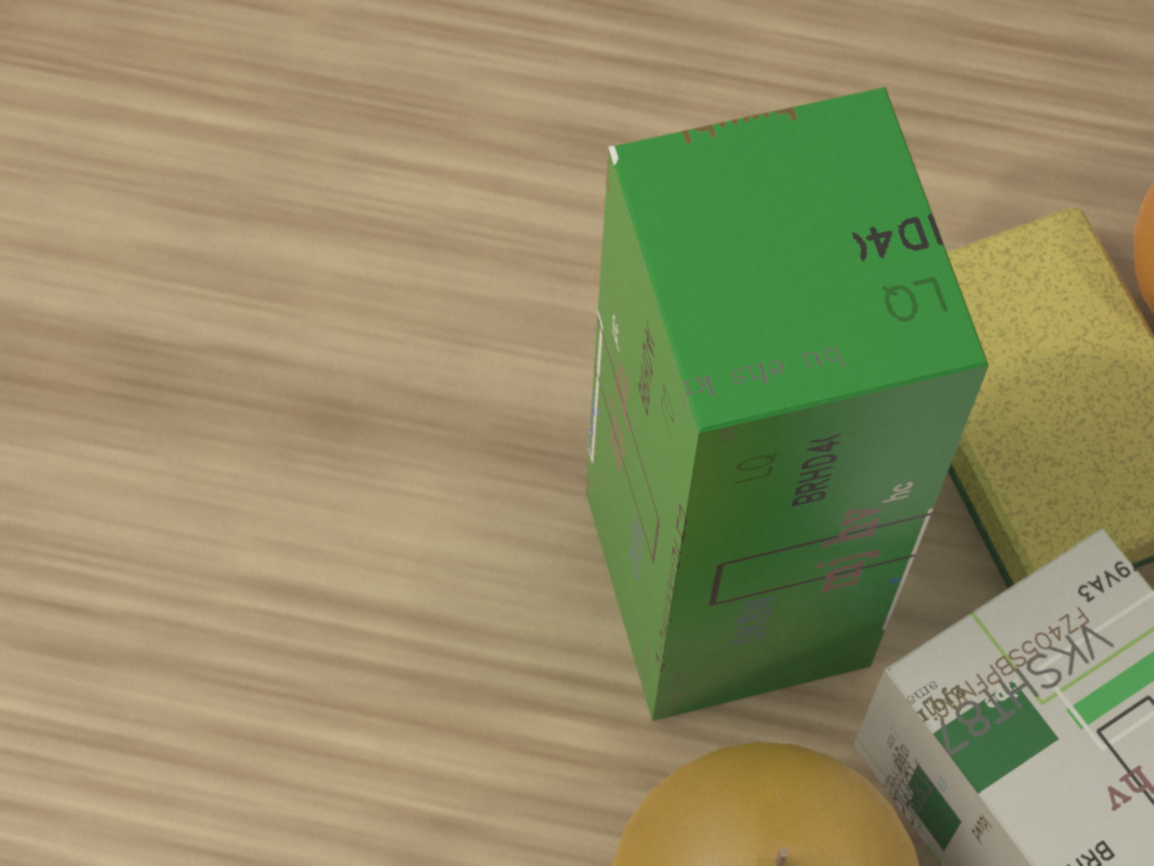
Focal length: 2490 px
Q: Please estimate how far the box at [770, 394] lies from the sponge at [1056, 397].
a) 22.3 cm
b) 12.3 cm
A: a
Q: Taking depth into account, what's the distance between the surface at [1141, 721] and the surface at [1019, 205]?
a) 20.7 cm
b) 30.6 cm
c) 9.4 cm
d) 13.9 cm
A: a
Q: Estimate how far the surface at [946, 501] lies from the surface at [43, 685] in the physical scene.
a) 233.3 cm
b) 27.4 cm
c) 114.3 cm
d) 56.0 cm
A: b
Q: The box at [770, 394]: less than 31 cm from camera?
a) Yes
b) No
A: b
